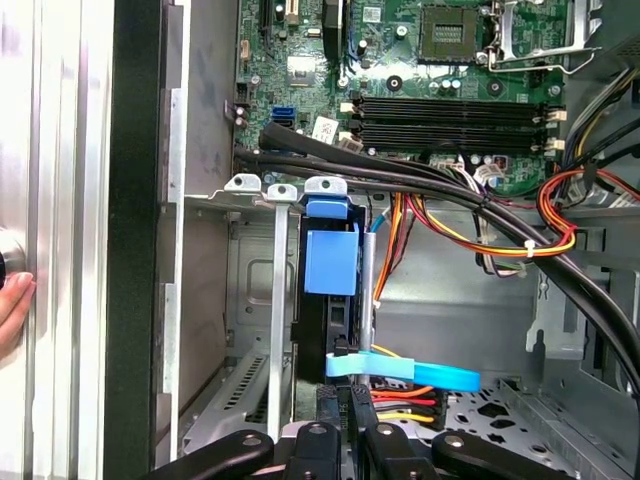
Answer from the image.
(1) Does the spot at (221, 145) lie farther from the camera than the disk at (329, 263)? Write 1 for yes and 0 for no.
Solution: 1
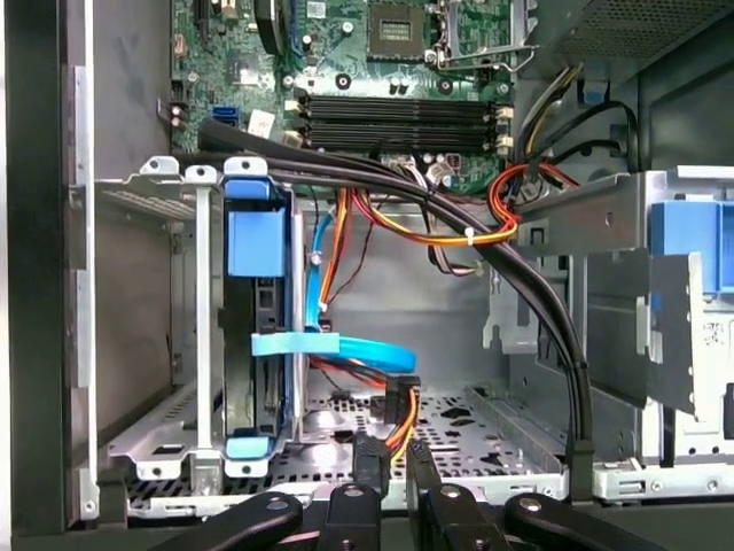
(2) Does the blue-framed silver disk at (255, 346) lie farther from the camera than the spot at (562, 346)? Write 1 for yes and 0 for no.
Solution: 0
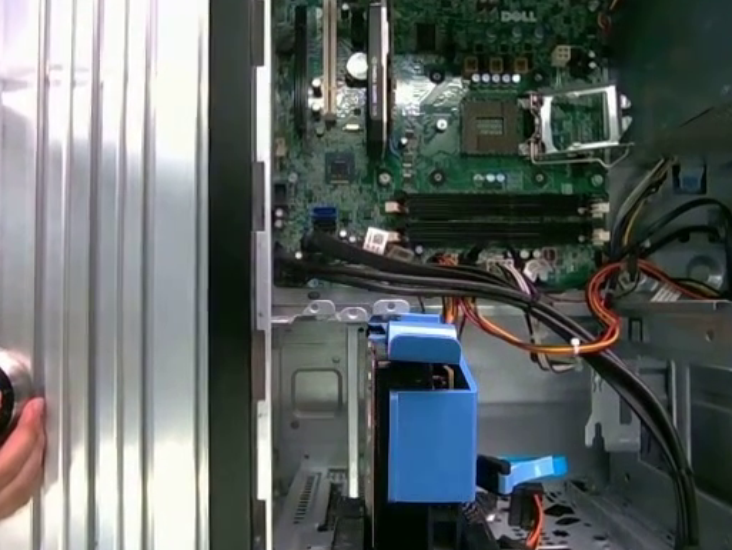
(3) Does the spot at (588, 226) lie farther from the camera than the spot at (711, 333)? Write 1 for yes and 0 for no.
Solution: 1
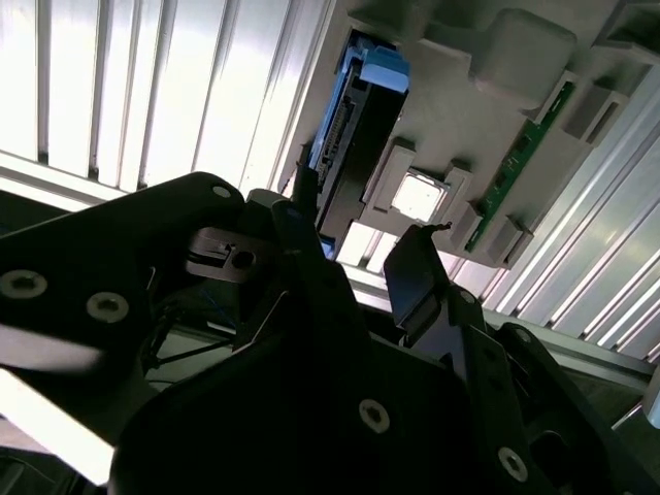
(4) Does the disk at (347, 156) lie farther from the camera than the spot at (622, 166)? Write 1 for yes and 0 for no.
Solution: 0
